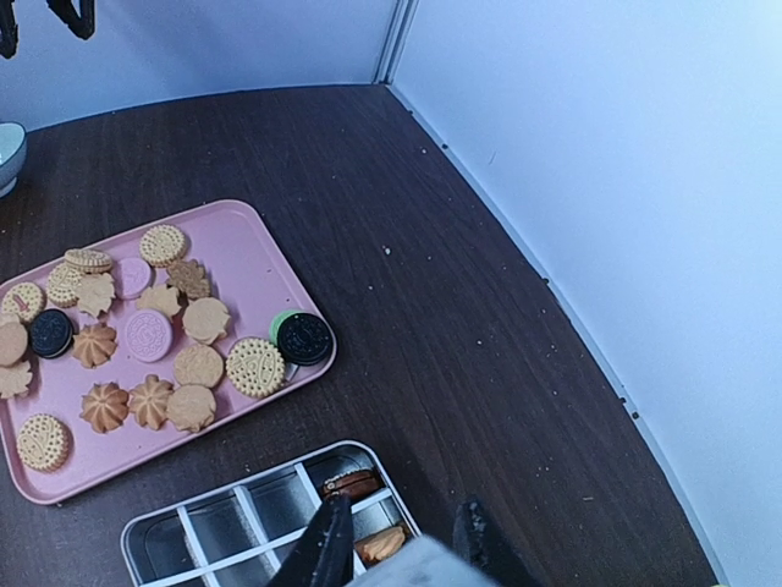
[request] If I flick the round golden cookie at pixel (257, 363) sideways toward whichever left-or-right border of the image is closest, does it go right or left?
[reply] Left
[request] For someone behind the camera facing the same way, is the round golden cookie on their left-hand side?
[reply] Yes
